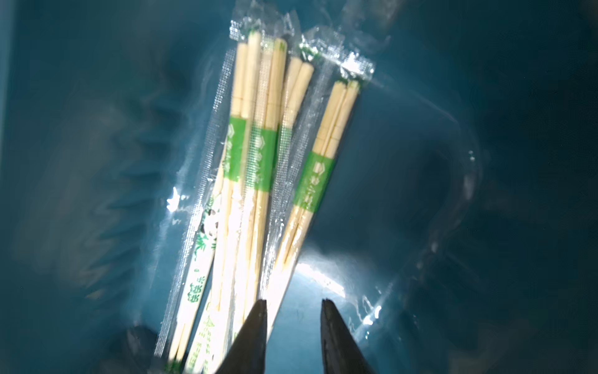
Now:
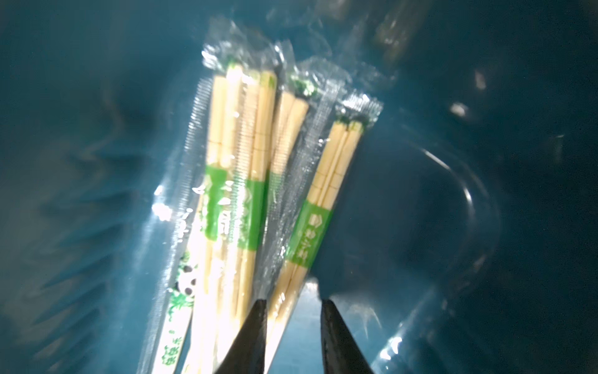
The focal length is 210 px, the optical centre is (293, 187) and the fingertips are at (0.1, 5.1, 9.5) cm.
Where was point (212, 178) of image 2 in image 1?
[234, 127]
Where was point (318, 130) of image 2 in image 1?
[321, 89]
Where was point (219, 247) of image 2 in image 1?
[238, 188]
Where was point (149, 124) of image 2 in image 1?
[186, 85]
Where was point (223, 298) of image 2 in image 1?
[240, 241]
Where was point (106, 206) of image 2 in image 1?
[150, 155]
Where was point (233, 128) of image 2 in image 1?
[252, 85]
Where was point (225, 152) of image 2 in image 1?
[245, 105]
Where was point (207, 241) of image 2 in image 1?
[229, 182]
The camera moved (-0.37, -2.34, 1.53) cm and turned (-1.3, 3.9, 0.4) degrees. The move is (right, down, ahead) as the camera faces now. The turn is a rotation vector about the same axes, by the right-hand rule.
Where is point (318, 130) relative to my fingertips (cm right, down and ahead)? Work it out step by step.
Same point in image 1: (321, 89)
Lens distortion: small, but non-square pixels can throw off triangulation
Depth by eye ≈ 8.0 cm
Right of the camera = (x - centre x) × depth / focal length = (318 - 293) × 8.0 / 210 = 1.0 cm
Down from the camera = (y - centre y) × depth / focal length = (130 - 187) × 8.0 / 210 = -2.2 cm
Offset = (right, down, depth) - fingertips = (1.0, -2.2, 8.0) - (0.1, 5.1, 9.5) = (0.9, -7.3, -1.5) cm
Between the fingers? no
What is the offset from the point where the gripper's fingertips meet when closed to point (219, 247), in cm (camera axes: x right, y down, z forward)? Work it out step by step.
Same point in image 1: (238, 188)
Lens distortion: small
With the camera's turn undone = (238, 188) rotated by (1.3, -3.9, -0.4) degrees = (222, 184)
Disparity in y = 184 - 247 = -63 px
Pixels from centre = 184 - 187 = -3 px
Depth = (focal length × move down - pixels from centre × move ahead) / disparity = (210 × (-2.34) - (-3) × 1.53) / (-63) = (-491.4 - (-4.59)) / (-63) = -486.81 / (-63) = 7.7 cm
Right of the camera ≈ -2.7 cm
Down from the camera ≈ 2.0 cm
Offset = (right, down, depth) - fingertips = (-2.7, 2.0, 7.7) - (0.1, 5.1, 9.5) = (-2.8, -3.1, -1.8) cm
Between the fingers? no
